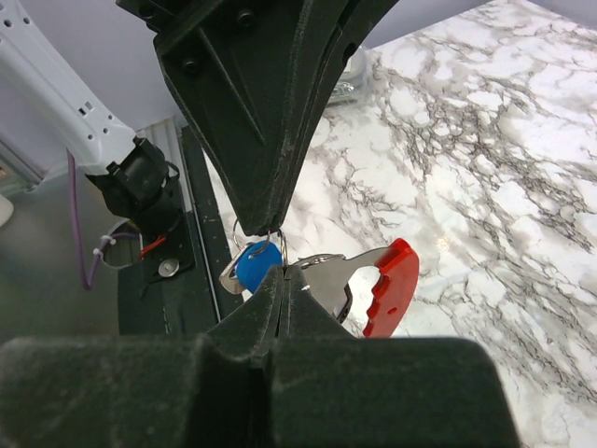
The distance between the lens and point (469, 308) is 15.2 inches.
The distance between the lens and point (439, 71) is 25.5 inches.
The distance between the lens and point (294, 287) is 4.6 inches.
